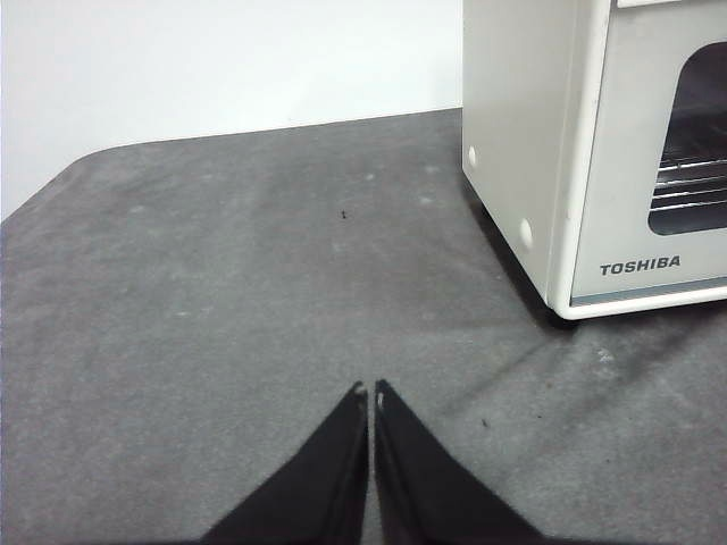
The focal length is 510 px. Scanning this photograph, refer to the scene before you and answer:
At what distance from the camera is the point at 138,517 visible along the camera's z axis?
23.2cm

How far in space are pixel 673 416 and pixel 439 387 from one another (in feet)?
0.369

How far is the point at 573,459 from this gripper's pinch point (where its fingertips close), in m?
0.148

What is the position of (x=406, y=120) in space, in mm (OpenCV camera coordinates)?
(44, -199, 675)

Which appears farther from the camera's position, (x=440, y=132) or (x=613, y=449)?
(x=440, y=132)

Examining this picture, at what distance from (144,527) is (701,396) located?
0.269 metres

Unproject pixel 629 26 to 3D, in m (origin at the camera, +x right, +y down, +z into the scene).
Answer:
(0.099, -0.095, 0.199)

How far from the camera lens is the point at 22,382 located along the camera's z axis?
317mm

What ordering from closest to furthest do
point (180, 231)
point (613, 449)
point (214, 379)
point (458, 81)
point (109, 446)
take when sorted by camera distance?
1. point (613, 449)
2. point (109, 446)
3. point (214, 379)
4. point (180, 231)
5. point (458, 81)

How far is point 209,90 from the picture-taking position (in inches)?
26.47

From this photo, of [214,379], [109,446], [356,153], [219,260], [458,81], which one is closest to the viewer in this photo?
[109,446]

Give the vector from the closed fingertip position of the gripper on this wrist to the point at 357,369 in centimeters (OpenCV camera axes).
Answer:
(-0.8, 2.9, 16.4)

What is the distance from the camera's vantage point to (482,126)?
36.7cm

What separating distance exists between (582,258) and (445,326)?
0.096 m

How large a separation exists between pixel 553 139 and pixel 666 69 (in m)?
0.051

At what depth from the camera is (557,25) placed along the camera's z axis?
224 mm

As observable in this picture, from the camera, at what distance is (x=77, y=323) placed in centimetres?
36.5

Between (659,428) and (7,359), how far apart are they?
1.262 feet

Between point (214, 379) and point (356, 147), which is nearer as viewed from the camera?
point (214, 379)

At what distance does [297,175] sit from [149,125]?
269 mm

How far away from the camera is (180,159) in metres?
0.638

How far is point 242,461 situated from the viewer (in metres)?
0.251

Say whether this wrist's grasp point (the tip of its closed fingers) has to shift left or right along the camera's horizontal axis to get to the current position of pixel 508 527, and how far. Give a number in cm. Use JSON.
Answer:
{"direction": "right", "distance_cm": 1.8}

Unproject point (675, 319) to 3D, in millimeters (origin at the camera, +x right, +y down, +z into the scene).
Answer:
(178, 27, 304)

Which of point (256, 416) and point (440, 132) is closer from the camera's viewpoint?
point (256, 416)

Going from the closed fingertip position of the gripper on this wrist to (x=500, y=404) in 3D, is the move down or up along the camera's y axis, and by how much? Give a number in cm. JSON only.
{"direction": "down", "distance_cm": 4.1}

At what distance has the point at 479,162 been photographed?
1.271 ft
